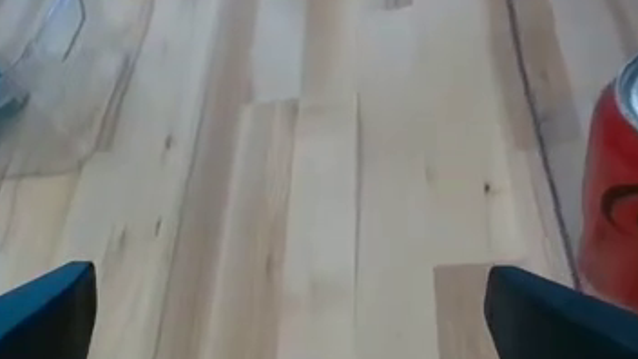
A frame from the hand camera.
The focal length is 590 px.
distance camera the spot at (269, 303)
14 in

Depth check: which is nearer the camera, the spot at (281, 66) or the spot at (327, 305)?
the spot at (327, 305)

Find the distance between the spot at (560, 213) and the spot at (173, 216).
10 in

